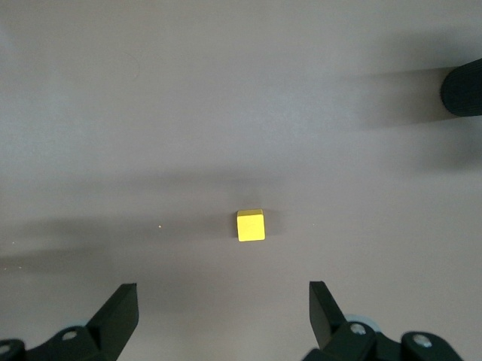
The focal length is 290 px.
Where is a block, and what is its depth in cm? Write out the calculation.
Position in the image: (251, 224)
Endpoints: (249, 210), (251, 241)
Apparent span = √((251 - 249)² + (241 - 210)²) = 31 px
Physical span ≈ 5.8 cm
Distance = focal length · physical span / apparent span = 290 · 5.8 / 31 = 54.3 cm
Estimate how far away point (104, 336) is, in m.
0.11
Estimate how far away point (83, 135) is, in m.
0.57
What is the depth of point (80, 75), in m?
0.56
